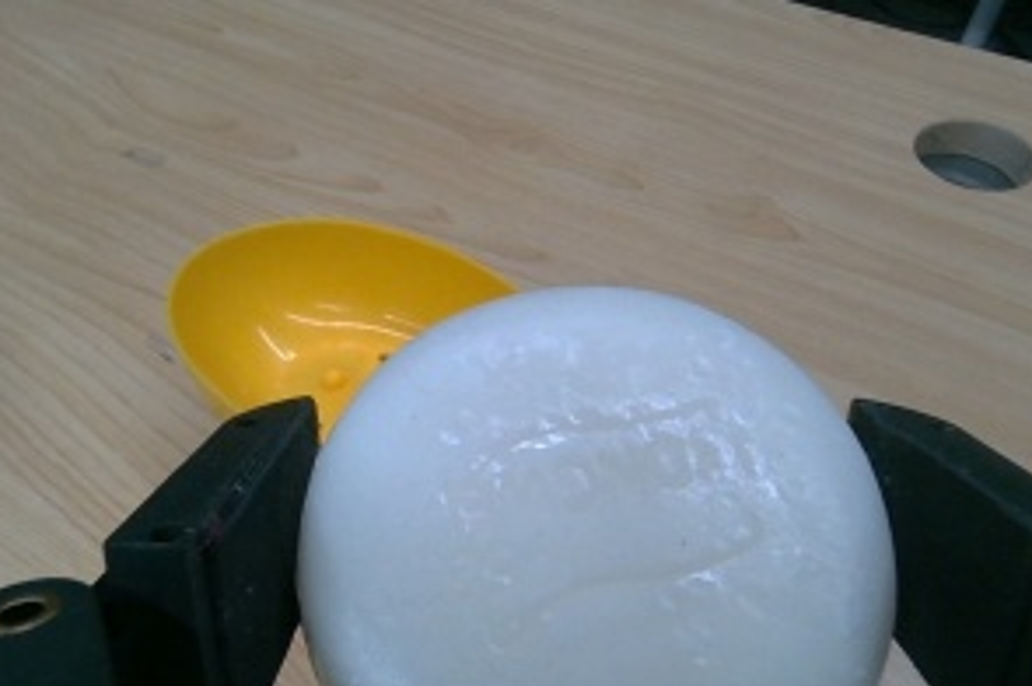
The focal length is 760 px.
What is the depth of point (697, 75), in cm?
36.6
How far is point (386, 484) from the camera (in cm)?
7.9
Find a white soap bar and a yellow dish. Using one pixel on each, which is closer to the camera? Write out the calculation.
White soap bar: at (596, 586), depth: about 7.4 cm
Yellow dish: at (302, 295), depth: about 23.7 cm
Comparison: 7.4 < 23.7
Closer to the camera: white soap bar
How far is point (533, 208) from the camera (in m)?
0.315
